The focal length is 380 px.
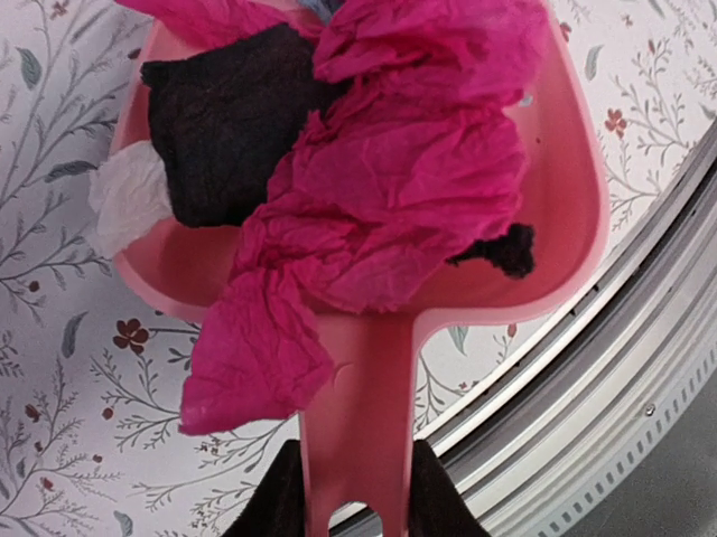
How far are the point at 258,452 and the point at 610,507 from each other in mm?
276

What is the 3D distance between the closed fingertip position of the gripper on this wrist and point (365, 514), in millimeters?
139

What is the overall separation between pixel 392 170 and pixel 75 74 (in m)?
0.181

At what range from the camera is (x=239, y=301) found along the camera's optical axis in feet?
0.230

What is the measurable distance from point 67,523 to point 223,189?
27.2cm

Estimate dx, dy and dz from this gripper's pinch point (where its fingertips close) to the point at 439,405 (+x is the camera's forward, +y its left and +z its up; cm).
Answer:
(9.0, -4.3, -2.1)

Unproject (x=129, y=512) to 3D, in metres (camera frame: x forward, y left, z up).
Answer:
(0.172, 0.139, -0.154)

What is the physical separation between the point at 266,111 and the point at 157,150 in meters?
0.029

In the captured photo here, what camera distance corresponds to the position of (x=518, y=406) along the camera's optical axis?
205mm

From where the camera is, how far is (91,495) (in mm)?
168

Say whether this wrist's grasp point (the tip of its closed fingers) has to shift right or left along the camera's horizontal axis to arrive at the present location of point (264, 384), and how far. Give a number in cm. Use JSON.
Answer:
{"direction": "left", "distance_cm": 1.7}

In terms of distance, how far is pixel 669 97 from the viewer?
7.09 inches

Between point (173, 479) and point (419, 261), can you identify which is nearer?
point (419, 261)

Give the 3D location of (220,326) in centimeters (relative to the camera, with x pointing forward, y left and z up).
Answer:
(6.9, 2.6, -1.2)

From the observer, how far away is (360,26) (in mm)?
71

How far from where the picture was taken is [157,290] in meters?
0.080

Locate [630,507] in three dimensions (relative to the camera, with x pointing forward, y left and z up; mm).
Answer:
(221, -235, -209)

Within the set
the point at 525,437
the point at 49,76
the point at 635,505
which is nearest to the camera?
the point at 49,76

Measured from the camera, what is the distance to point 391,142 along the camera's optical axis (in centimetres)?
7.1

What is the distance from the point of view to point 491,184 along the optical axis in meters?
0.071

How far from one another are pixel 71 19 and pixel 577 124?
238mm

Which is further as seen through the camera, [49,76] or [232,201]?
[49,76]

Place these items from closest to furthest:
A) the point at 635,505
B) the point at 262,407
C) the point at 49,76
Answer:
the point at 262,407 < the point at 49,76 < the point at 635,505

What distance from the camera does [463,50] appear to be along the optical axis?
2.66 inches

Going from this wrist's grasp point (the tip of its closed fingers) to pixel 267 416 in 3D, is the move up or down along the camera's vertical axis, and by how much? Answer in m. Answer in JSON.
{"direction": "up", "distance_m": 0.022}

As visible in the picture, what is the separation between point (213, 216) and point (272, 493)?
65 millimetres

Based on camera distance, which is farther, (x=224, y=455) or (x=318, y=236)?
(x=224, y=455)
